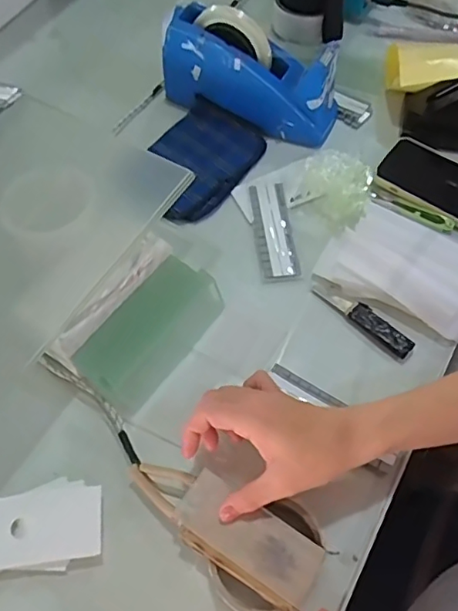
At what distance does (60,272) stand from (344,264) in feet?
0.908

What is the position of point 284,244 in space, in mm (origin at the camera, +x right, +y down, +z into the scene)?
(60, -66, 586)

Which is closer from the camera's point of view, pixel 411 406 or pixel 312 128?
pixel 411 406

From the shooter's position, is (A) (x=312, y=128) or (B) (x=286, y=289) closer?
(B) (x=286, y=289)

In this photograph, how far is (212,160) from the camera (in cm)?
64.8

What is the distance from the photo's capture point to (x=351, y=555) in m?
0.436

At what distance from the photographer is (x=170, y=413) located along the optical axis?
50.2 centimetres

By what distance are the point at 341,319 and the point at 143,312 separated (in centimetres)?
19.6

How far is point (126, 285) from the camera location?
49.8cm

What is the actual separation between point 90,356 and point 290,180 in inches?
12.41

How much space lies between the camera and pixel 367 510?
0.453 m

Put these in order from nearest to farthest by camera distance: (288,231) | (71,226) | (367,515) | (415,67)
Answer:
1. (367,515)
2. (71,226)
3. (288,231)
4. (415,67)

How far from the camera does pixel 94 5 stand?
873mm

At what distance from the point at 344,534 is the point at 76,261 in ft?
1.104

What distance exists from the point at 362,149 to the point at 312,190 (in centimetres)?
11.3

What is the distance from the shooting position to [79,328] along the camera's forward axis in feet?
1.564

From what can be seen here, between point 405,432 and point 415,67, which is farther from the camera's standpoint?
point 415,67

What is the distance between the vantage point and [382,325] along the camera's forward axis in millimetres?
532

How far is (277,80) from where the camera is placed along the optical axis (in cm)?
63.0

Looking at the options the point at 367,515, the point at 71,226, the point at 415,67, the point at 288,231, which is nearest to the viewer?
the point at 367,515

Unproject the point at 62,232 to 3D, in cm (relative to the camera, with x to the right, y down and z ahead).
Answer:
(-15.7, -6.9, 51.5)

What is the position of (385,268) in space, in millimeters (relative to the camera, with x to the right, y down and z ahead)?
(158, -37, 538)

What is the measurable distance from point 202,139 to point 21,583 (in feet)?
1.641
